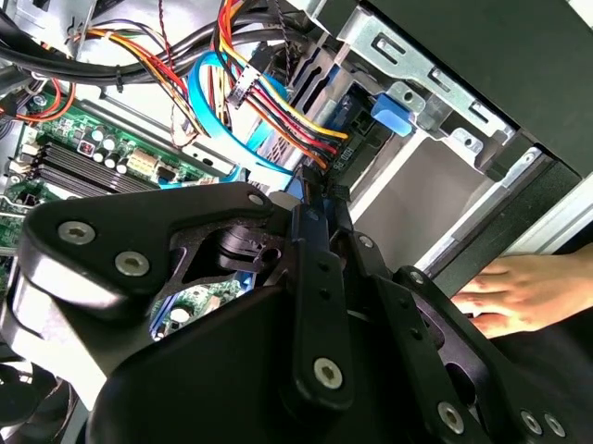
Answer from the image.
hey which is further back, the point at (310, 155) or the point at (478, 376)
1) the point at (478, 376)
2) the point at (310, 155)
2
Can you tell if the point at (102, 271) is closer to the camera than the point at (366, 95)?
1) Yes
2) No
1
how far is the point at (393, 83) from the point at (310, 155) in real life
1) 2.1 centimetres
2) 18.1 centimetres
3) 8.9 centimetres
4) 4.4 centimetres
4
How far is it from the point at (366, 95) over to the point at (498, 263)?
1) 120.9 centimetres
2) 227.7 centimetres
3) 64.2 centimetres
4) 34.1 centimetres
4
